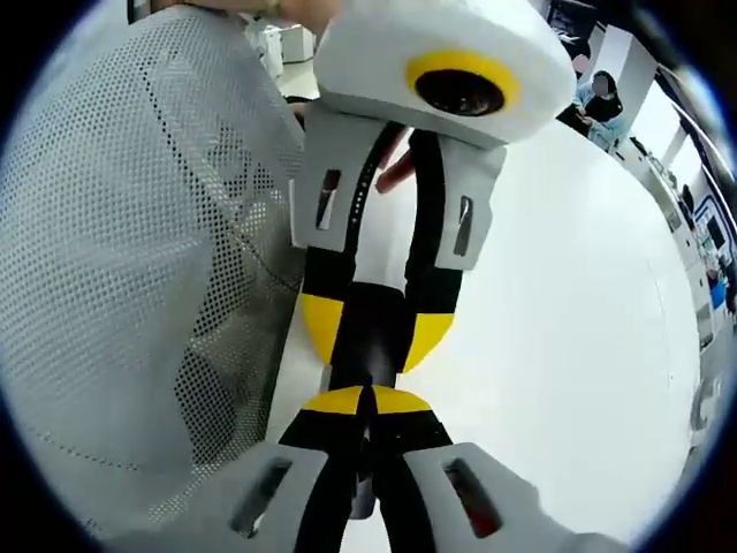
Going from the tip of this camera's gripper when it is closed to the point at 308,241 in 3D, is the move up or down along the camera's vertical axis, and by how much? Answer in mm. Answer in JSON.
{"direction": "up", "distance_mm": 73}

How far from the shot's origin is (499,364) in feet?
0.508

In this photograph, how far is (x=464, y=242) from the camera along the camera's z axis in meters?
0.113

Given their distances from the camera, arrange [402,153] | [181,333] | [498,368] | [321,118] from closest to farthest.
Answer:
[321,118] < [181,333] < [498,368] < [402,153]

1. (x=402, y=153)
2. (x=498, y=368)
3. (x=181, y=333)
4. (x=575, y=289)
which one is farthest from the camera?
(x=402, y=153)

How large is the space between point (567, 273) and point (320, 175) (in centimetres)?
25.5

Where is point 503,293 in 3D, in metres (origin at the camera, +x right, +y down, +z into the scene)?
(0.116, 0.013, 0.181)

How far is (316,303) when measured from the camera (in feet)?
0.434

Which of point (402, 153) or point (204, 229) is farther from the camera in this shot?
point (402, 153)

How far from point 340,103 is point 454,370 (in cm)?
16.7

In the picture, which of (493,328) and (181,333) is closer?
(181,333)

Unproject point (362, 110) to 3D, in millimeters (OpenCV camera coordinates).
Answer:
(-1, -62, 74)

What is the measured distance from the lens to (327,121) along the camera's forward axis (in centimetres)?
8.4

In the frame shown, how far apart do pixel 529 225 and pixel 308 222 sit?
23.4 cm

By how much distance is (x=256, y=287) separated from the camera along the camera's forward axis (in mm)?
162

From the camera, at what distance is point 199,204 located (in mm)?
112

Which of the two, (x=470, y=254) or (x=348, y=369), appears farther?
(x=348, y=369)

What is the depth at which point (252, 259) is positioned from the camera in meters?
0.157

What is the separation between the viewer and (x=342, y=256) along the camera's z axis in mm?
121

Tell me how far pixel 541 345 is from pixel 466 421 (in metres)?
0.092

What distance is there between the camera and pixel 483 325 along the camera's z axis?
0.168 metres

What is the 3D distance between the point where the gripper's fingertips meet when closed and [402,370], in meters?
0.020

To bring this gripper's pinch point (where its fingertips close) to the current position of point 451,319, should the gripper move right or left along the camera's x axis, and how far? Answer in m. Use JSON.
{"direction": "right", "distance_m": 0.037}

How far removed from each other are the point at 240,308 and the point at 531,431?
0.238m

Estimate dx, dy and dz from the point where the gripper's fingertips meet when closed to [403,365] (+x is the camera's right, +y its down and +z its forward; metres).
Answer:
(0.012, -0.001, 0.015)

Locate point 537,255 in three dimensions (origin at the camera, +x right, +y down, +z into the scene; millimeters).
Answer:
(172, -23, 201)

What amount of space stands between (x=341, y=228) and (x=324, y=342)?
71 mm
